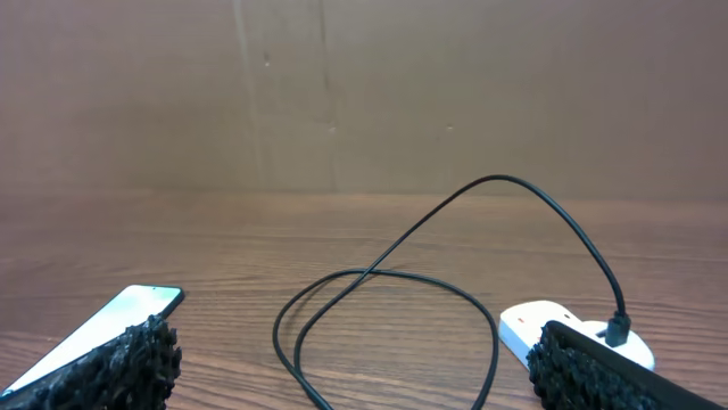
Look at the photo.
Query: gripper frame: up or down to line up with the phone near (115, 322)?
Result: Down
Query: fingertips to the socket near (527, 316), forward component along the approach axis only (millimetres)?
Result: About 181 millimetres
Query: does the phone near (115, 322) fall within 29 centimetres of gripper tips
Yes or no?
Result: No
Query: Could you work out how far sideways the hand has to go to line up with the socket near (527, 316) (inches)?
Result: 5.7 inches right
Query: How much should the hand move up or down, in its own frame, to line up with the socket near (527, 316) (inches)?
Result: 6.0 inches down
